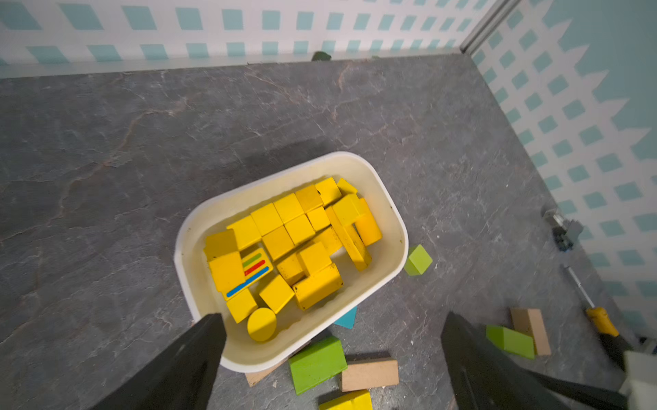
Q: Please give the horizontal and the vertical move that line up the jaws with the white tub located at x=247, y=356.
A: left 3.1 in, then down 5.3 in
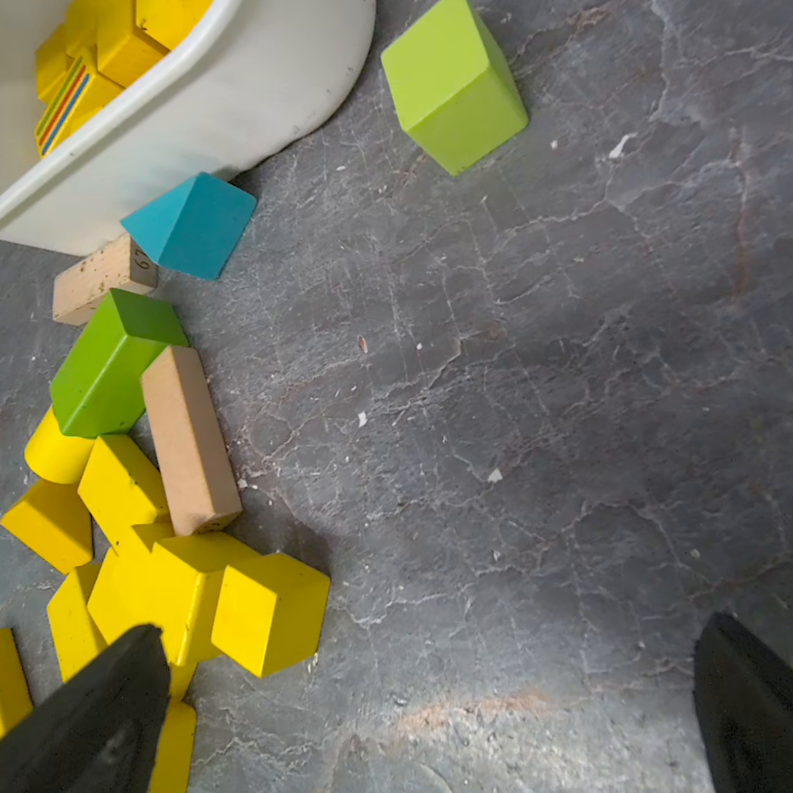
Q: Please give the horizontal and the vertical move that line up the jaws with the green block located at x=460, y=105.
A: right 0.4 in, then up 3.2 in
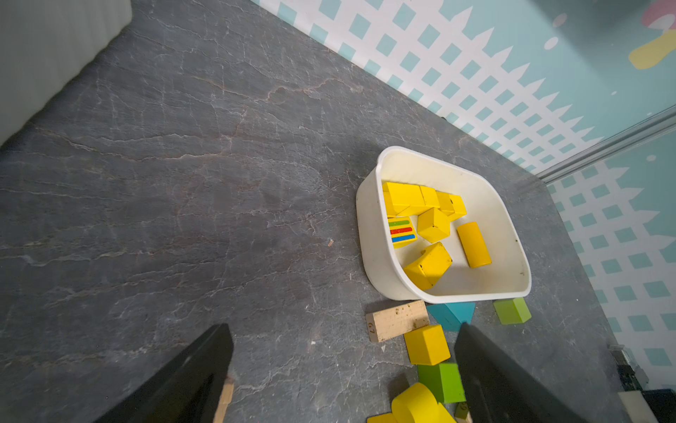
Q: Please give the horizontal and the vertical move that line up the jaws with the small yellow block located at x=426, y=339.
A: right 3.3 in, then down 5.0 in
